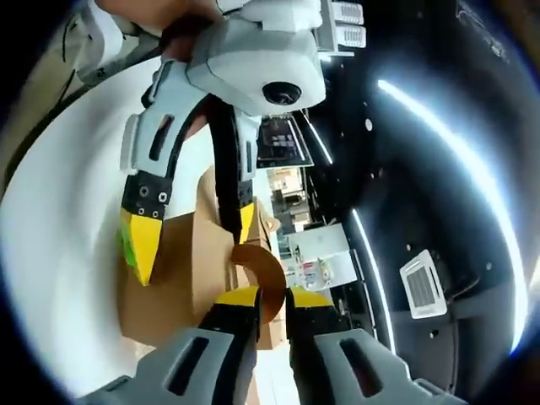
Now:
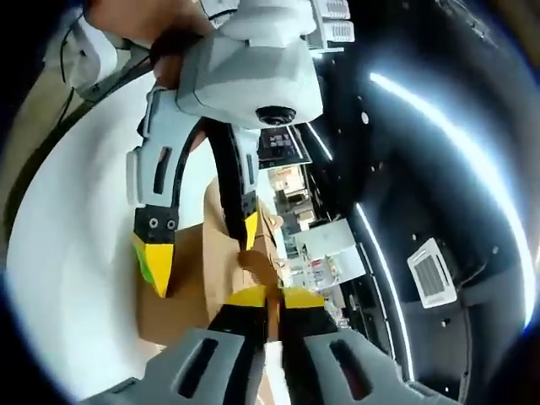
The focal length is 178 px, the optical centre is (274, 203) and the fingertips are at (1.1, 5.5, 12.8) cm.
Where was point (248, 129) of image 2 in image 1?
[249, 116]
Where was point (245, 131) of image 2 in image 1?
[247, 117]
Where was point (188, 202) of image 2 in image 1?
[181, 189]
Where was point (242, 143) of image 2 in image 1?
[243, 128]
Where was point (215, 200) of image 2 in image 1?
[210, 188]
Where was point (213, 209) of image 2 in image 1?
[207, 198]
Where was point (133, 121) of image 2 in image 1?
[134, 101]
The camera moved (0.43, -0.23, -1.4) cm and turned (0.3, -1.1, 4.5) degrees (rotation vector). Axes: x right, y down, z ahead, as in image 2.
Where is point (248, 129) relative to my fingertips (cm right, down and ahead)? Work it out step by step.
In image 1: (249, 116)
Lens distortion: too large to triangulate
Depth by eye ≈ 13.3 cm
Right of the camera ≈ -2.1 cm
Down from the camera ≈ -6.0 cm
From the fingertips = (right, down, depth) - fingertips = (-2.1, -6.0, 13.3) - (1.1, 5.5, 12.8) = (-3.2, -11.5, 0.5) cm
Would the fingertips close on that exact spot? no
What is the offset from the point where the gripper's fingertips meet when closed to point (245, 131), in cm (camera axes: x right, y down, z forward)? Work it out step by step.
In image 1: (247, 117)
Lens distortion: too large to triangulate
Depth by eye ≈ 13.7 cm
Right of the camera ≈ -2.3 cm
Down from the camera ≈ -6.0 cm
From the fingertips = (right, down, depth) - fingertips = (-2.3, -6.0, 13.7) - (1.1, 5.5, 12.8) = (-3.4, -11.5, 0.9) cm
Would the fingertips close on that exact spot? no
